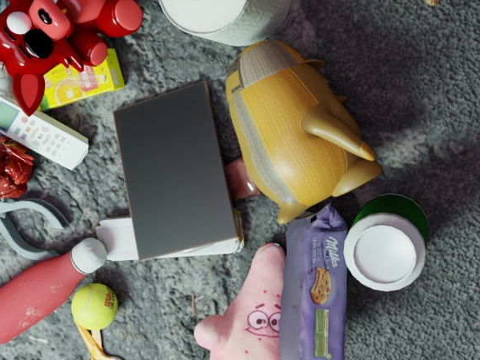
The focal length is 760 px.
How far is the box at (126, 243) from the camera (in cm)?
104.4
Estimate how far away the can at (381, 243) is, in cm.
88.9
